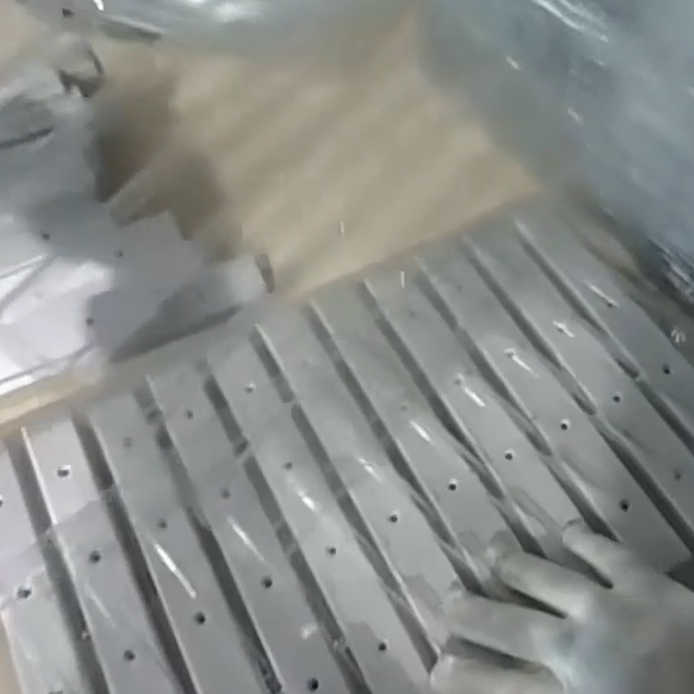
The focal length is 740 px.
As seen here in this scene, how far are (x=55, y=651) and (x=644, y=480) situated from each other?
1.097ft

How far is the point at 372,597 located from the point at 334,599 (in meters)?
0.020

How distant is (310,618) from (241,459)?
0.343 feet

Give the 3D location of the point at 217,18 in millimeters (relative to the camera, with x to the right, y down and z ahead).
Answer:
(-90, -234, 574)

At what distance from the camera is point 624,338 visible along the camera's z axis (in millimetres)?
462

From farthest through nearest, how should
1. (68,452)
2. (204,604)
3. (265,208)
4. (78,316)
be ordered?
(265,208)
(78,316)
(68,452)
(204,604)

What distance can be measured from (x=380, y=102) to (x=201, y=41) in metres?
0.145

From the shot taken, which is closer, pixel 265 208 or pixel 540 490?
pixel 540 490

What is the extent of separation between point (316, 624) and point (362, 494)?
0.078 metres

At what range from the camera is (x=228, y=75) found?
1.930ft

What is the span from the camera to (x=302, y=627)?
38.8 cm

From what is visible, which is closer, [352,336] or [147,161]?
[352,336]

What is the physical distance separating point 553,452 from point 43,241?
13.71 inches

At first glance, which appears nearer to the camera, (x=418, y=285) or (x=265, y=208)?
(x=418, y=285)

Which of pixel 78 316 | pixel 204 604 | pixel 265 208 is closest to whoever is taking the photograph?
pixel 204 604

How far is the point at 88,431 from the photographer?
46.2 cm

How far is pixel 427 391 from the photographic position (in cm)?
45.7

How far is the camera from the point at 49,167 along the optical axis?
0.513 meters

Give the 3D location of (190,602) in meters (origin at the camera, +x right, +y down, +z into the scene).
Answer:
(-0.083, 0.138, 0.399)

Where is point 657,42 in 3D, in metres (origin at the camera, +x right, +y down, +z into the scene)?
(0.173, -0.167, 0.411)

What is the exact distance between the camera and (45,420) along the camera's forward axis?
0.473 m

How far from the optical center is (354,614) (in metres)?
0.385

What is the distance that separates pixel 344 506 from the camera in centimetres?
42.4
